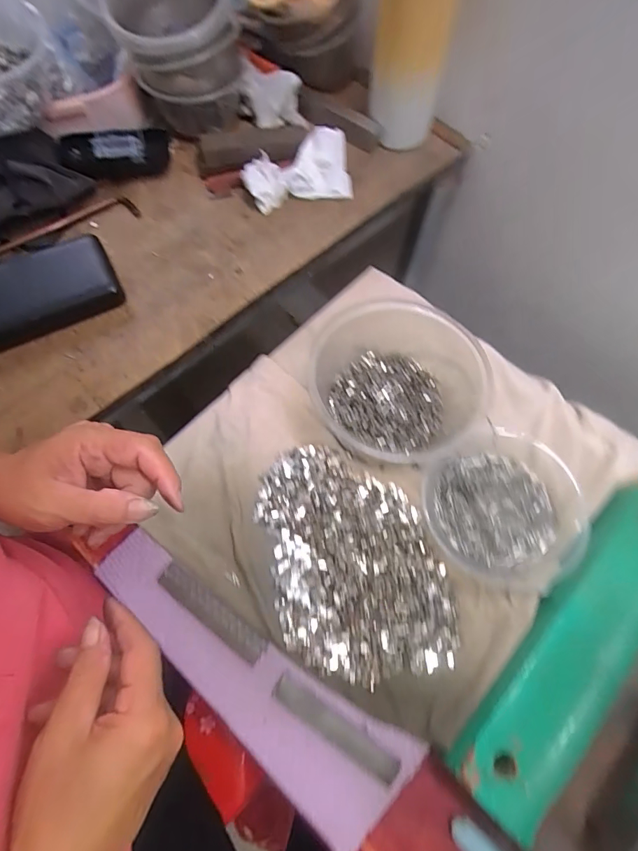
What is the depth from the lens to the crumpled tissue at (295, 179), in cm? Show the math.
Edges: (241, 181), (346, 160)
Actual span across the line of sight ≈ 11.1 cm
Apparent span = √((346 - 241)² + (181 - 160)²) = 107 px
Focal length ≈ 430 px
Depth = focal length × actual span / apparent span = 430 × 11.1 / 107 = 44.6 cm
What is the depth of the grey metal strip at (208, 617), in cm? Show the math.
Edges: (164, 570), (261, 656)
Actual span across the line of sight ≈ 9.9 cm
Apparent span = √((261 - 164)² + (656 - 570)²) = 130 px
Depth = focal length × actual span / apparent span = 430 × 9.9 / 130 = 32.7 cm
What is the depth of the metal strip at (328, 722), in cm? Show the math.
Edges: (277, 681), (398, 775)
Actual span across the line of sight ≈ 11.0 cm
Apparent span = √((398 - 277)² + (775 - 681)²) = 153 px
Depth = focal length × actual span / apparent span = 430 × 11.0 / 153 = 30.9 cm
